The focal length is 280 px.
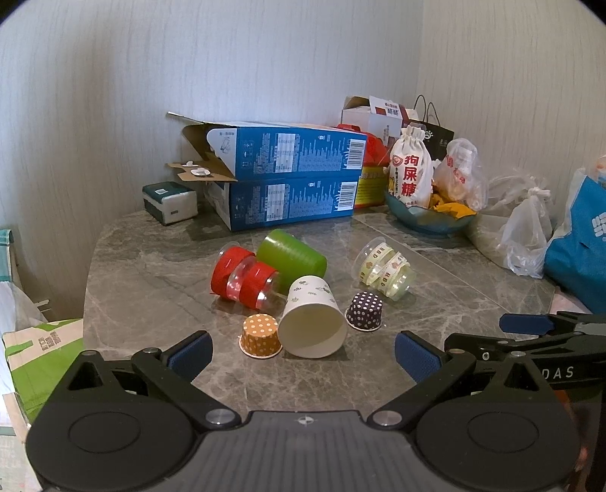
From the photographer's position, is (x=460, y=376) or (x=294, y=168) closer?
(x=460, y=376)

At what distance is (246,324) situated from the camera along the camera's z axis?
0.292 meters

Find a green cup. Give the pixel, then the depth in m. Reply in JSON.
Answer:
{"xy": [292, 257], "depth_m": 0.367}

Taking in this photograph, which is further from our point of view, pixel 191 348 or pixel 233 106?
pixel 233 106

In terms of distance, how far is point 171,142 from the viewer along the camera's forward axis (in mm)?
596

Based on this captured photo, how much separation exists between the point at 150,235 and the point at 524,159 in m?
1.097

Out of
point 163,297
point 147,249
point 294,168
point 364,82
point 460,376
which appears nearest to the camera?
point 460,376

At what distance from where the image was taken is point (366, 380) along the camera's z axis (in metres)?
0.273

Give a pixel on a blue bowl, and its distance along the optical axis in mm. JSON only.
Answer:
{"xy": [432, 220], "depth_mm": 557}

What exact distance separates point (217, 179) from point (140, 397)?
18.70 inches

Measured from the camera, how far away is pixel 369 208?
0.736 meters

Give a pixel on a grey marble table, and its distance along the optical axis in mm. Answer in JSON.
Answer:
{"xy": [159, 288], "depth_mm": 372}

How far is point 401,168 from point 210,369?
54.7 centimetres

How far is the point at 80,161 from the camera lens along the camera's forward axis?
1.568 ft

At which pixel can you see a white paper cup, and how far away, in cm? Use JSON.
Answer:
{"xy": [313, 322], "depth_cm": 27.4}

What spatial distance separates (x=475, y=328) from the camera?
34.8 centimetres

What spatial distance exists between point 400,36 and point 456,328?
3.505ft

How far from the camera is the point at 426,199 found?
1.909ft

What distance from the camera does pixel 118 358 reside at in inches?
10.03

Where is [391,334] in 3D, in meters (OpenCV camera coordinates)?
(0.110, 0.082, 0.334)

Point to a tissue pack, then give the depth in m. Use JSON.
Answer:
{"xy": [171, 201], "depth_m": 0.535}

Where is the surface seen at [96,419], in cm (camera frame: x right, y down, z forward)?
(-5.0, 3.6, 4.7)
